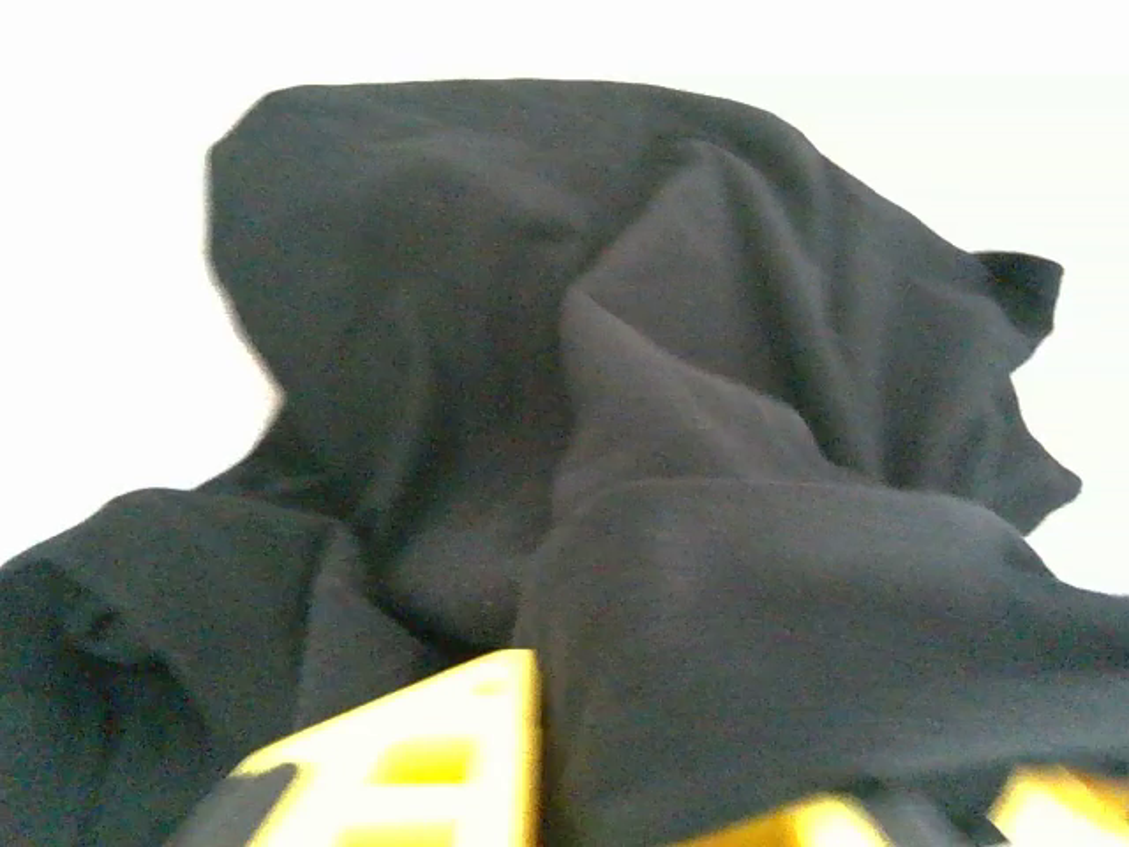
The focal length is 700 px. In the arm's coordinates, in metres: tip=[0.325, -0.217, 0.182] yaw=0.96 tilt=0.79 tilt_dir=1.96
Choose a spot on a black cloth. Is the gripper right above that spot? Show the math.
Black cloth: at (613, 307)
Spot straight below the gripper: (358, 621)
Error right in the image ≈ 0.080 m
Error up in the image ≈ 0.102 m
Image right, in the arm's axes = (cos(yaw), sin(yaw)) = (cos(0.96), sin(0.96)) = (0.574, 0.819)
Image up, in the arm's axes = (-sin(yaw), cos(yaw)) = (-0.819, 0.574)
Move = error right · image right + error up · image up = 0.080 · (0.574, 0.819) + 0.102 · (-0.819, 0.574) = (-0.038, 0.124) m
New position = tip + move = (0.325, -0.217) + (-0.038, 0.124) = (0.287, -0.093) m
Distance to move = √((-0.038)² + 0.124²) = 0.130 m
Lined up (within 0.02 m)? 0.130 ≥ 0.02, so no
